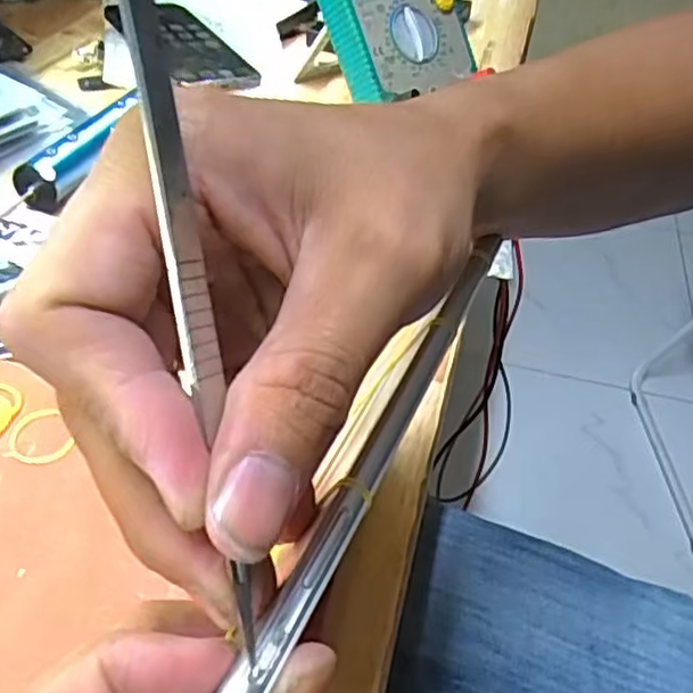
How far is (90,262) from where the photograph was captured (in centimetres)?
12.8

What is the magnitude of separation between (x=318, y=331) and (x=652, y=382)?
1430 millimetres

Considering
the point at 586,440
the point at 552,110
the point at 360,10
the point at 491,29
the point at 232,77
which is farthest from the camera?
the point at 586,440

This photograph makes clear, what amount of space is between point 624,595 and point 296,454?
14.29 inches

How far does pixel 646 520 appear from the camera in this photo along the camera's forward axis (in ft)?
3.965

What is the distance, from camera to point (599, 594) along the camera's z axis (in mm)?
431

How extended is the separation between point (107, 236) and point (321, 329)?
4.1 cm

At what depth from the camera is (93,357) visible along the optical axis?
4.97 inches

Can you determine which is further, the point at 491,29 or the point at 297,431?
the point at 491,29

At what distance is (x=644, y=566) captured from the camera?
44.87 inches

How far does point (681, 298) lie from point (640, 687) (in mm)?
1069

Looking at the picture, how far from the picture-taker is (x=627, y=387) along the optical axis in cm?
143.1

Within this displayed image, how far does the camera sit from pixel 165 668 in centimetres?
13.9

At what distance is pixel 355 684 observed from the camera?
0.264 meters

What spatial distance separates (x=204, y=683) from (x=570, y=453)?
1.239m

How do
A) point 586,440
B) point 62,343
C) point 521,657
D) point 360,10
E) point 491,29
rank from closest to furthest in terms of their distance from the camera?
point 62,343 → point 521,657 → point 360,10 → point 491,29 → point 586,440

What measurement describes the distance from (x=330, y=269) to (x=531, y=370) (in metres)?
1.314

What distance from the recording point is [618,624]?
0.416m

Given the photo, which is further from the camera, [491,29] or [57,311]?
[491,29]

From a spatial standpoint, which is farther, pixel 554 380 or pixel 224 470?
pixel 554 380

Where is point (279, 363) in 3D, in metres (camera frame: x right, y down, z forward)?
(-0.012, 0.003, 0.137)

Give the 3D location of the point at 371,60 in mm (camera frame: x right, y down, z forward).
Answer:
(17, -199, 510)

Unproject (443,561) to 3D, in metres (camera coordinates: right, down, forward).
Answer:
(0.056, 0.123, 0.440)
